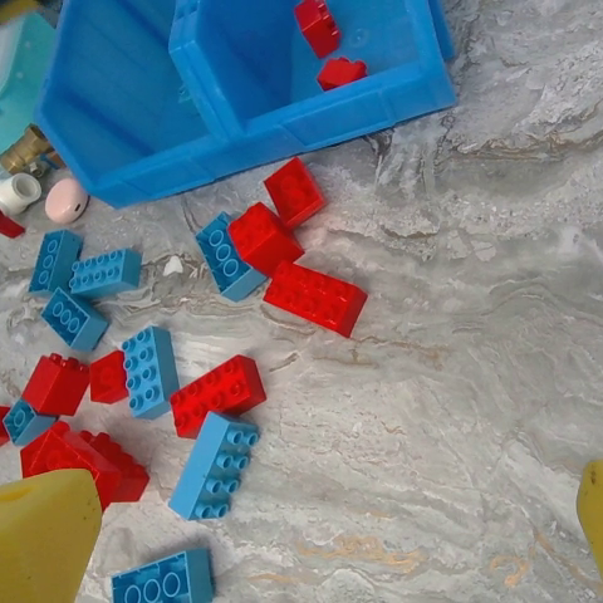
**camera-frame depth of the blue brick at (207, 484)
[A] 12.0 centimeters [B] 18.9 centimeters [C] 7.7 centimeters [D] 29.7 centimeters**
D

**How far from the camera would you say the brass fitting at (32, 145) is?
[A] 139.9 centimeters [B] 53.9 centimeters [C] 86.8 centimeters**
B

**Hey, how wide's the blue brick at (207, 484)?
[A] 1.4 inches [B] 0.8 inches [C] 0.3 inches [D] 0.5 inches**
A

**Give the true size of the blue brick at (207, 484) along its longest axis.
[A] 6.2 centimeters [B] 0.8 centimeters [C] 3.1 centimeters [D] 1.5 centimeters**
A

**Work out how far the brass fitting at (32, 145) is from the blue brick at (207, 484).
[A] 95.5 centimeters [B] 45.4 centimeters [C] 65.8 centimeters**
B

